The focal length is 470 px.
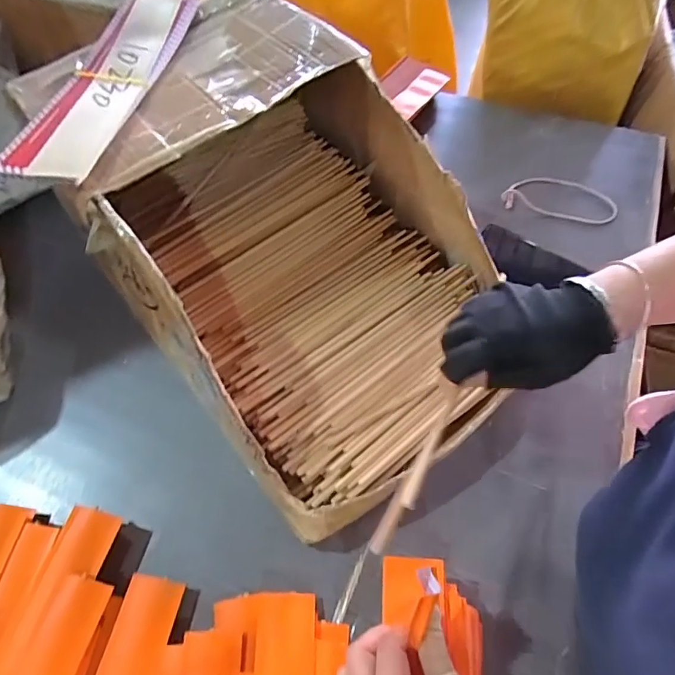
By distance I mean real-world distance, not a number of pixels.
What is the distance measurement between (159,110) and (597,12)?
0.689 m

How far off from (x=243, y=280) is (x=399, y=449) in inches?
8.88

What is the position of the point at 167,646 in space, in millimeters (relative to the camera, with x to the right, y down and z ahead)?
(-134, 244, 372)

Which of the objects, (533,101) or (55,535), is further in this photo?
(533,101)

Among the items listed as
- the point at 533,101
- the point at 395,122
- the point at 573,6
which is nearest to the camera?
the point at 395,122

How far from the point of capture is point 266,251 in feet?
1.617

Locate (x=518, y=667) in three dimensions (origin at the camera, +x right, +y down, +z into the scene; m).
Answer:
(0.142, 0.259, 0.370)

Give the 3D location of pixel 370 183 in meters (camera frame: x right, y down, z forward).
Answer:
(0.039, -0.183, 0.560)

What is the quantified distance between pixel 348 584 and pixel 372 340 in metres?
0.222

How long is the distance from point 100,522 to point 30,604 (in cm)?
7.1

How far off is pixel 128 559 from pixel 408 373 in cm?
30.2

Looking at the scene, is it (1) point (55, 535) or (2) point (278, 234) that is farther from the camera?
(2) point (278, 234)

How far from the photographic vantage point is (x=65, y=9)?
53.4 centimetres

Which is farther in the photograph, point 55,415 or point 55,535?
point 55,415

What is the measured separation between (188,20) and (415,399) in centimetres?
44.6

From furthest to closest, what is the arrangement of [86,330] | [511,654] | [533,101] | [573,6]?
[533,101] > [573,6] > [86,330] > [511,654]

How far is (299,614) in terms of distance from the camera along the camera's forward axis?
0.383 m

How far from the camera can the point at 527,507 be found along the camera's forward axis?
0.431 meters

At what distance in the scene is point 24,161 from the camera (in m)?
0.368

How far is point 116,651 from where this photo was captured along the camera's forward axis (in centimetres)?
37.0

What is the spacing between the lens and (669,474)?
0.867 feet

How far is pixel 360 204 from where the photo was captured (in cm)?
54.6

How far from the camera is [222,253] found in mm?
471
